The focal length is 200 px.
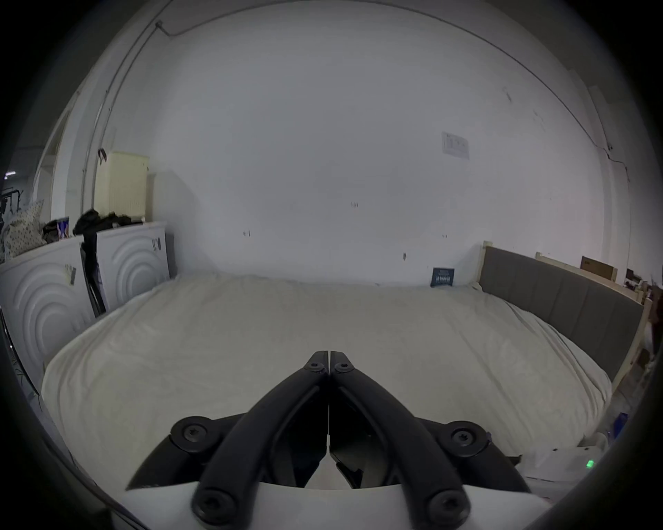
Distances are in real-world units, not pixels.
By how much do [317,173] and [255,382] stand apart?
1.053 metres

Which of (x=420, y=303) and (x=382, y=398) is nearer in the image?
(x=382, y=398)

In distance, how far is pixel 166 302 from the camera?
64.8 cm

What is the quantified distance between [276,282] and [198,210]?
757 mm

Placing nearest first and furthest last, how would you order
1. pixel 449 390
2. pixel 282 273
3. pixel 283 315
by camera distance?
pixel 449 390 < pixel 283 315 < pixel 282 273

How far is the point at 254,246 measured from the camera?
114.8 centimetres

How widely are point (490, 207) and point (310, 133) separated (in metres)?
1.339

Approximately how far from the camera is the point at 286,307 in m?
0.767

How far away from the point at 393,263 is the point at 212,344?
104.5 cm

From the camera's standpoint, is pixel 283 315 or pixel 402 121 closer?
pixel 283 315

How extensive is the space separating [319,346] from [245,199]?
0.973 metres

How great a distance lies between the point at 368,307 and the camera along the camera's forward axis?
82.1 centimetres

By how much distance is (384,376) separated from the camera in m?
0.434

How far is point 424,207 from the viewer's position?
1.099 meters

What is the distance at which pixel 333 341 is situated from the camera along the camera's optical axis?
573mm

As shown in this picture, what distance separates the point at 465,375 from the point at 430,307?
452mm

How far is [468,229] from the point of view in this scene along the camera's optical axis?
112.9cm

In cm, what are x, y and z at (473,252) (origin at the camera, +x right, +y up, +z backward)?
(100.8, 9.6, -116.5)

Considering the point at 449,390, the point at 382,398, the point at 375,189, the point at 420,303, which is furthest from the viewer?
the point at 375,189

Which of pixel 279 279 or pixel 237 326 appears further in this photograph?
pixel 279 279

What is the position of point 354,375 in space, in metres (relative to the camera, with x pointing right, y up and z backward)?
(0.010, -0.050, -0.081)

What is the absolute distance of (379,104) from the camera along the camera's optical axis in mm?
937

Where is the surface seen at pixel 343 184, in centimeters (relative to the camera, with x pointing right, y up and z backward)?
(6.6, 47.1, -106.9)
